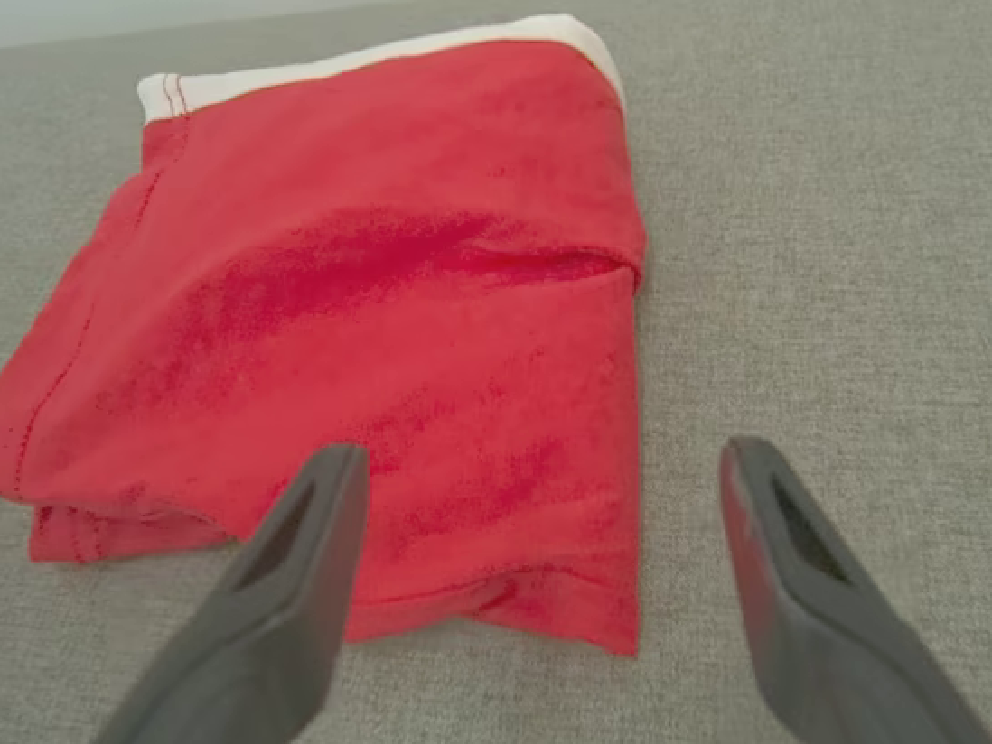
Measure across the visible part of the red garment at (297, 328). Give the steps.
True span ≈ 16.3 cm
Opposite edges: (34, 324), (633, 335)
Apparent span = √((633 − 34)² + (335 − 324)²) = 599 px
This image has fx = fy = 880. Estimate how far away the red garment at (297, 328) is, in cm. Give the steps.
Distance from the camera = focal length × true span ÷ apparent span = 880 × 16.3 ÷ 599 = 23.9 cm
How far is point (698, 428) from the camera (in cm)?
22.2
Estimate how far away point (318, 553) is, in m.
0.09
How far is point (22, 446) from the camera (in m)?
0.21
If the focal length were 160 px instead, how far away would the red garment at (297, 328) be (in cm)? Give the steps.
Distance from the camera = focal length × true span ÷ apparent span = 160 × 16.3 ÷ 599 = 4.4 cm
